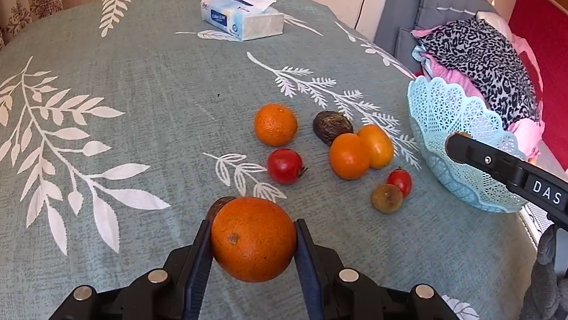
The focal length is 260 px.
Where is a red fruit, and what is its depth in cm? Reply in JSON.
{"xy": [285, 166], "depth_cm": 19.9}
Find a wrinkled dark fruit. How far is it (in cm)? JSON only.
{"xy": [332, 127], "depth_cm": 24.0}
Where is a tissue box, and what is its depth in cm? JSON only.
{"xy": [243, 18], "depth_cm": 34.3}
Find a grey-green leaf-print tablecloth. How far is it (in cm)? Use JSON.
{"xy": [109, 93], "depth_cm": 25.5}
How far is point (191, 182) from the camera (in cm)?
19.9
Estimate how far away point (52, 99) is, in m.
0.235
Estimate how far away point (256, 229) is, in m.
0.102
